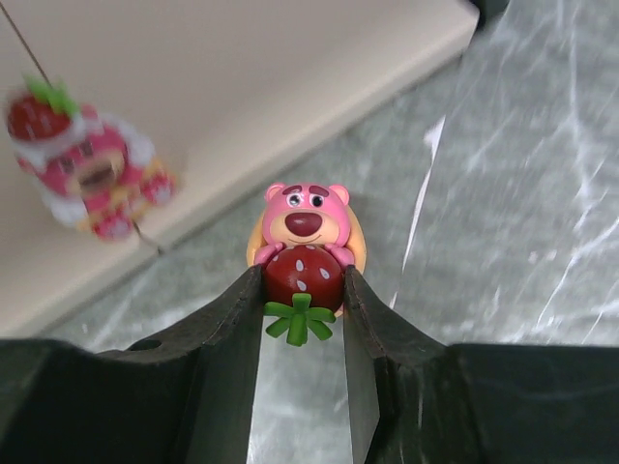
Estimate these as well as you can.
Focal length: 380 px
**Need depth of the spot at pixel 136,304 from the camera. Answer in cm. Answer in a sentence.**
Looking through the camera, the spot at pixel 136,304 is about 21.0 centimeters away.

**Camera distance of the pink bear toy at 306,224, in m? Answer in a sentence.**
From where the picture was taken, the pink bear toy at 306,224 is about 0.146 meters away.

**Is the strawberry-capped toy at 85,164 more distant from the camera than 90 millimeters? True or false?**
True

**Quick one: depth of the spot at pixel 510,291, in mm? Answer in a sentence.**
The spot at pixel 510,291 sits 210 millimeters from the camera.

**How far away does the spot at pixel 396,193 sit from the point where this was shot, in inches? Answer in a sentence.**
The distance between the lens and the spot at pixel 396,193 is 8.9 inches.

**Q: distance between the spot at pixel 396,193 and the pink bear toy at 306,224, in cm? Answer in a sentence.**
Measured point to point, the spot at pixel 396,193 and the pink bear toy at 306,224 are 9.7 centimeters apart.

